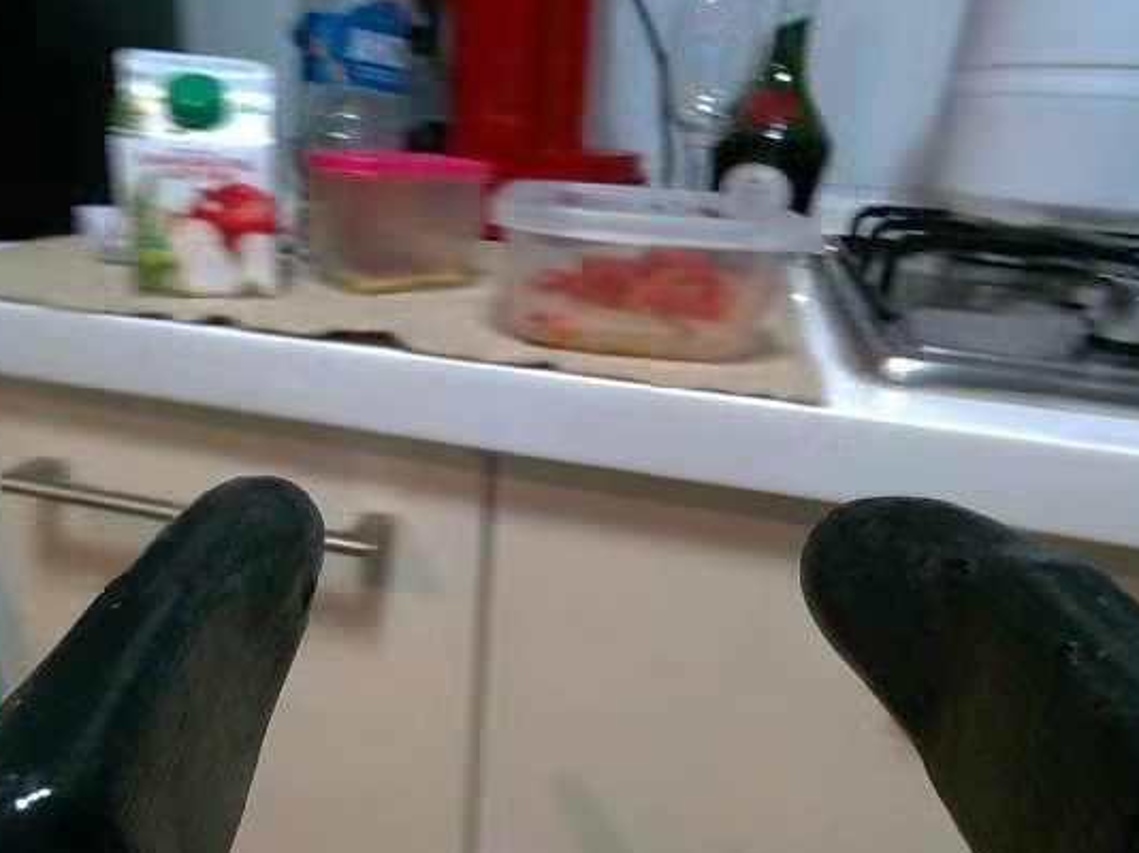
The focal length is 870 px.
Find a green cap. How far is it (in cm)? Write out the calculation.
Location: (195, 94)
Endpoints: (169, 101), (225, 101)
Apparent span = 225 - 169 = 56 px
Actual span ≈ 2.4 cm
Depth = focal length × actual span / apparent span = 870 × 2.4 / 56 = 37.3 cm
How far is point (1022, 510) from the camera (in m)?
0.310
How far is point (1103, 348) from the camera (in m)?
0.360
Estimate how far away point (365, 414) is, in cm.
36.3
